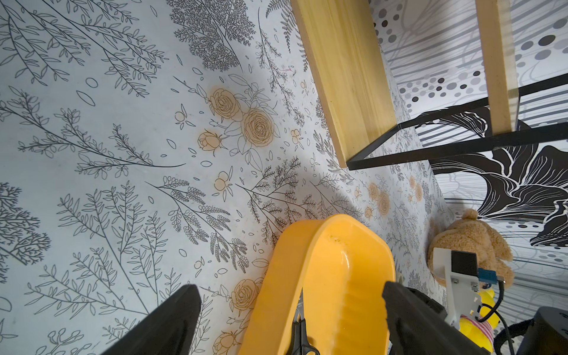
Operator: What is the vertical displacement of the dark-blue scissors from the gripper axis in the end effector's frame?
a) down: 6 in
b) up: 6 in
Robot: a)
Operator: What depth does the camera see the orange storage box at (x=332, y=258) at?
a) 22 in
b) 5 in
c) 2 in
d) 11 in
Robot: d)
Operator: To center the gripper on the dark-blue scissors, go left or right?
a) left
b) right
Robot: b)
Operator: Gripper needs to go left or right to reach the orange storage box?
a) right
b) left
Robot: a)
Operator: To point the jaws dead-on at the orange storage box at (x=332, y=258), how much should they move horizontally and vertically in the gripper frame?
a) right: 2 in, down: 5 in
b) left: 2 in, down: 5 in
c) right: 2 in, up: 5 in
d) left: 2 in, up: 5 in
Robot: a)
